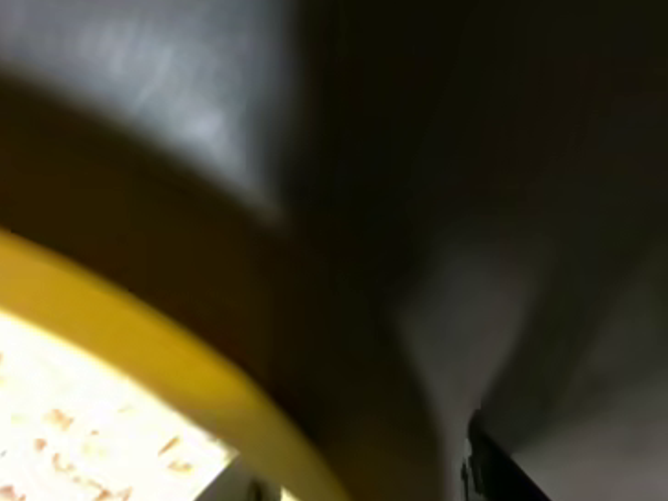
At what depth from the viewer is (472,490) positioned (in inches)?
3.29

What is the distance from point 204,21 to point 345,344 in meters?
0.047

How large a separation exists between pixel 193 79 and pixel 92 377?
0.145ft

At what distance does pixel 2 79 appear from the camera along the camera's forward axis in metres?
0.068

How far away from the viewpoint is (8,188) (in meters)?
0.074

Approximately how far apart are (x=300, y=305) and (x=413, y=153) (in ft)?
0.087

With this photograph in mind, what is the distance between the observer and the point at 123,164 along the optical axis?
0.239 ft

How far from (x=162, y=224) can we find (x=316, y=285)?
2.2 cm

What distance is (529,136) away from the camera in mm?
70

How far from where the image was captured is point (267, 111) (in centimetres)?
7.0

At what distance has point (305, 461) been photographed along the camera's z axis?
0.299 feet

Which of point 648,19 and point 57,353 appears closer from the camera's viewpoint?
point 648,19

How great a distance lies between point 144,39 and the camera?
6.6cm

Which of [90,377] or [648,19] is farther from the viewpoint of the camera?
[90,377]

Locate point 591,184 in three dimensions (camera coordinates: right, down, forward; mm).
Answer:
(32, -8, 72)

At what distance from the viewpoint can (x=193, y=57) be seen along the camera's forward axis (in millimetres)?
68

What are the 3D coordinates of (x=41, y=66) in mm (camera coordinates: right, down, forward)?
(-32, -20, 67)

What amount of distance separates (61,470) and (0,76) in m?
0.060

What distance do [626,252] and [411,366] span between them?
34 mm

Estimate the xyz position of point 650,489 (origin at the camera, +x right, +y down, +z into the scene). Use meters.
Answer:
(0.057, 0.043, 0.102)
